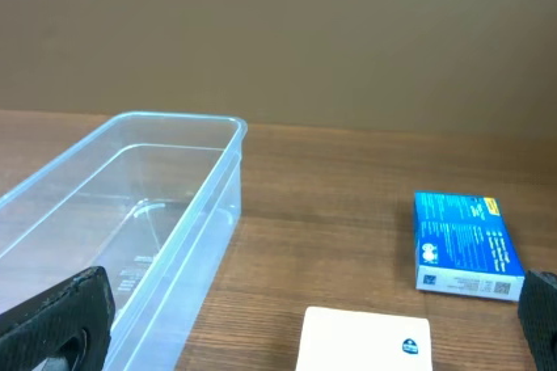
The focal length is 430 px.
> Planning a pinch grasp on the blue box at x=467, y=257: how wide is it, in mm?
~80 mm
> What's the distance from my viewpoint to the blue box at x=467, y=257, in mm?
~345 mm
